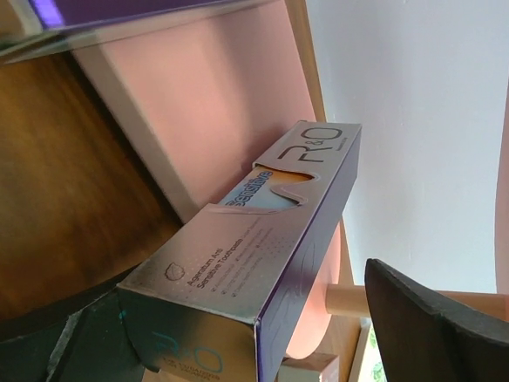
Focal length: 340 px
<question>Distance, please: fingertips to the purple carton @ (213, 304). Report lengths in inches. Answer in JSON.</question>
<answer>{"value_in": 2.1}</answer>
